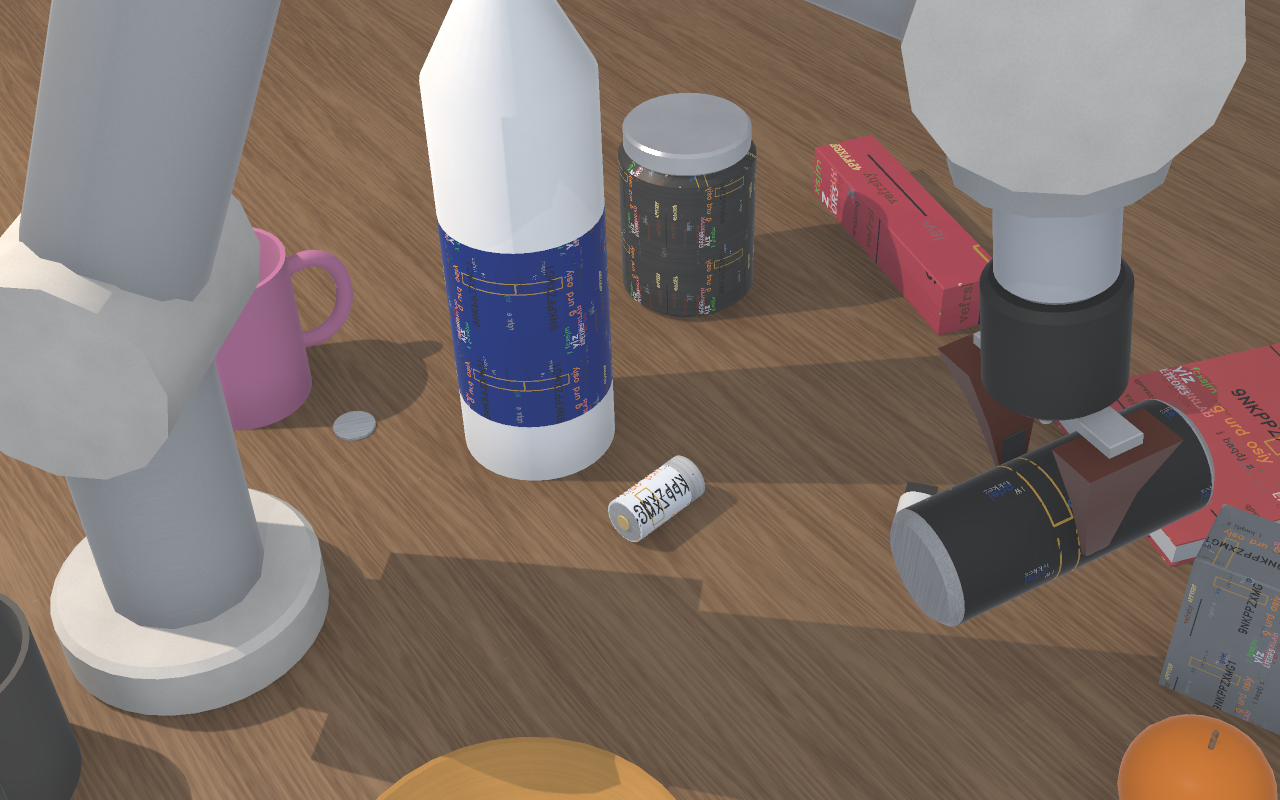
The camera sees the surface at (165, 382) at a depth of 0.621 meters.
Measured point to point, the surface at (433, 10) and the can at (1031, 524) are 0.875 meters apart.
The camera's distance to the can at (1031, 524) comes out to 0.630 meters.
